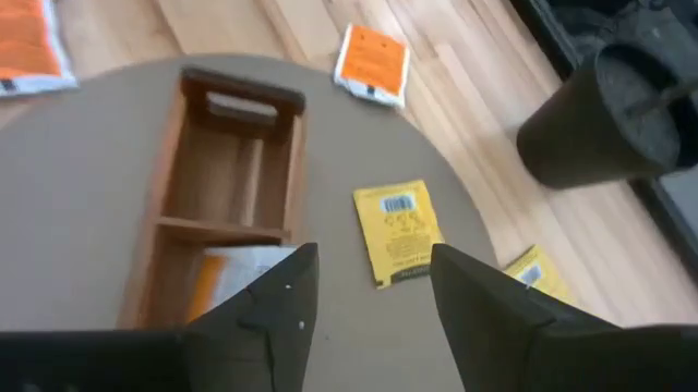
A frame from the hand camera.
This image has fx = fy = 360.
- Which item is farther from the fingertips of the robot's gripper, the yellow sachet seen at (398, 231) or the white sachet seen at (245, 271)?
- The yellow sachet.
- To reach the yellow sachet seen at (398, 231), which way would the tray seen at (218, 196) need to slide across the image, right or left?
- Right.
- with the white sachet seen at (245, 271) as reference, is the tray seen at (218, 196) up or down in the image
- Up.
